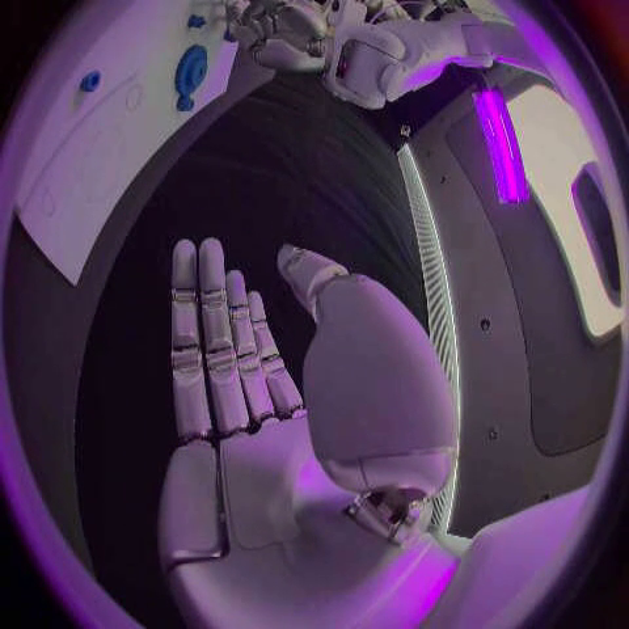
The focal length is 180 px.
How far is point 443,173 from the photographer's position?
143.9 centimetres
